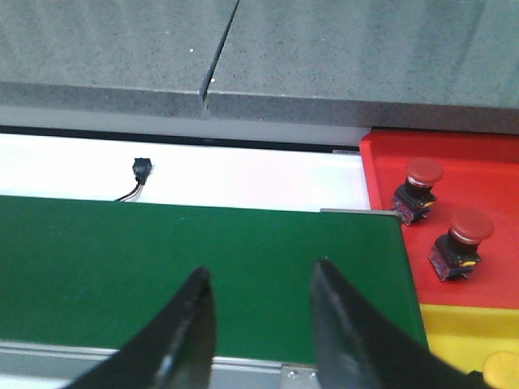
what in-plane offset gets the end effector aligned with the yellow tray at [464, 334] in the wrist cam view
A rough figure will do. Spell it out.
right nineteen centimetres, down nineteen centimetres

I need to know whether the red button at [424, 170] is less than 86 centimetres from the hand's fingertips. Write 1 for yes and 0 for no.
1

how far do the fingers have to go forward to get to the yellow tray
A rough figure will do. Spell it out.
twenty-one centimetres

